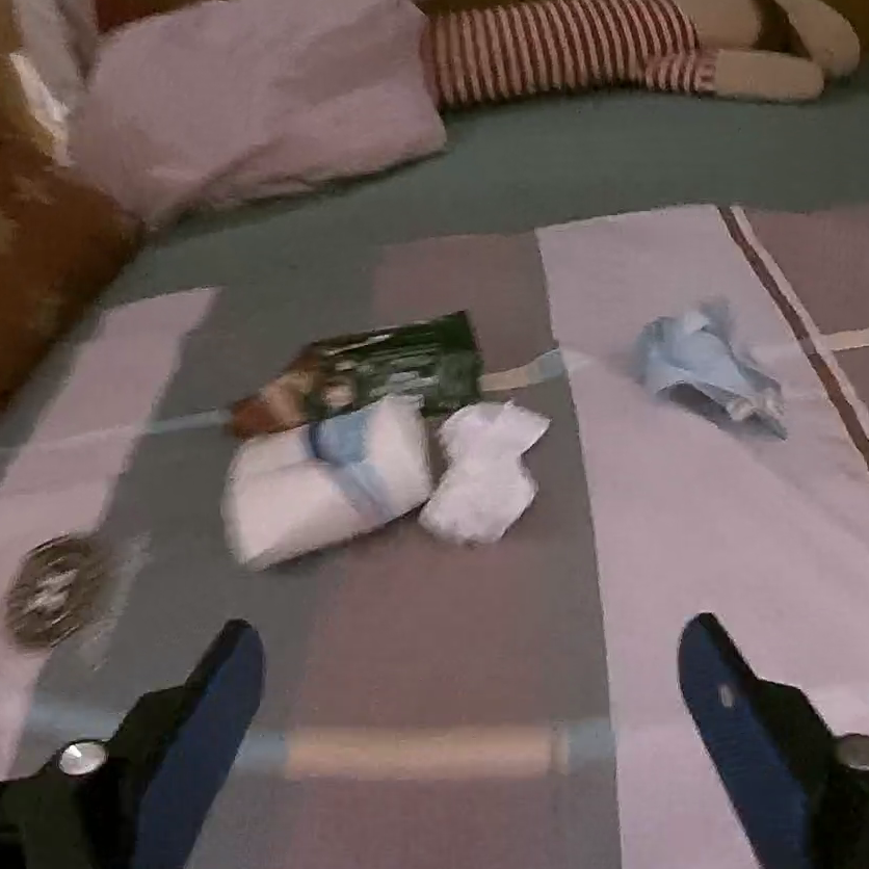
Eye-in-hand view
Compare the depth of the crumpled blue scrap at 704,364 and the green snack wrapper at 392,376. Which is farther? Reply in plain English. Of the crumpled blue scrap at 704,364 and the green snack wrapper at 392,376, the more remote from the camera is the green snack wrapper.
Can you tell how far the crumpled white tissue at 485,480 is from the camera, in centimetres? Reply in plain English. The crumpled white tissue at 485,480 appears at a camera distance of 27.3 cm.
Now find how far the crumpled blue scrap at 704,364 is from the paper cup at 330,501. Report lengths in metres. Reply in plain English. distance from the paper cup at 330,501 to the crumpled blue scrap at 704,364 is roughly 0.178 m
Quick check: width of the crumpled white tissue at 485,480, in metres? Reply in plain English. From the image, the width of the crumpled white tissue at 485,480 is estimated at 0.042 m.
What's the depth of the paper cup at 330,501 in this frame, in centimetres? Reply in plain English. The distance between the lens and the paper cup at 330,501 is 26.4 cm.
